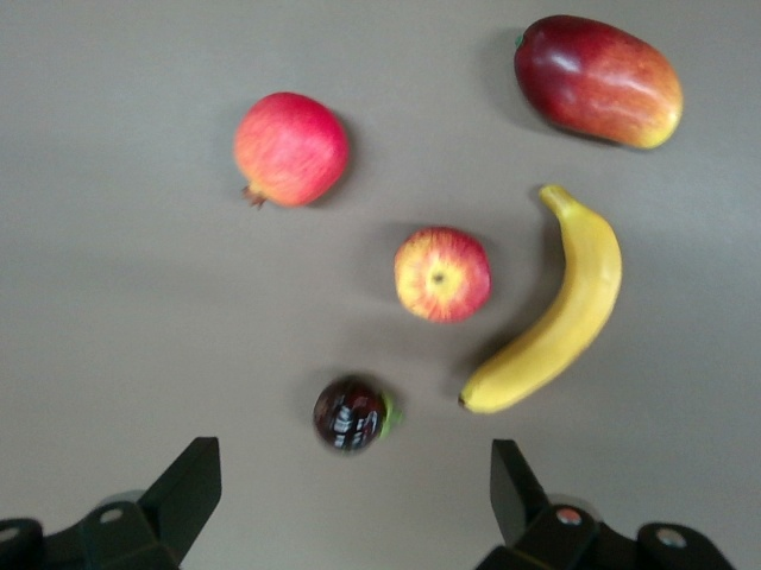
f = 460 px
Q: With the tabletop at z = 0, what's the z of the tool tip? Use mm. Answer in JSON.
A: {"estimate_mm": 233}
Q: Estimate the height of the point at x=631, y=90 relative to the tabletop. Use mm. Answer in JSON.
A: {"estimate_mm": 53}
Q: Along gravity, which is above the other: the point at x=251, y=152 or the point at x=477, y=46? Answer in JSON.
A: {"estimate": "point at x=251, y=152"}
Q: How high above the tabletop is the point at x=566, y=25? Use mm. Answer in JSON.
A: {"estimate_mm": 47}
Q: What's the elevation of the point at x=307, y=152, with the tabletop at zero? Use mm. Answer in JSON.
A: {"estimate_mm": 67}
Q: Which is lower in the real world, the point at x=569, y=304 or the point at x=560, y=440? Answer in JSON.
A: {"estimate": "point at x=560, y=440"}
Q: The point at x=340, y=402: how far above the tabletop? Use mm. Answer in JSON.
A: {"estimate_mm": 43}
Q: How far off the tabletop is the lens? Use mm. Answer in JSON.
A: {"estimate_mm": 378}
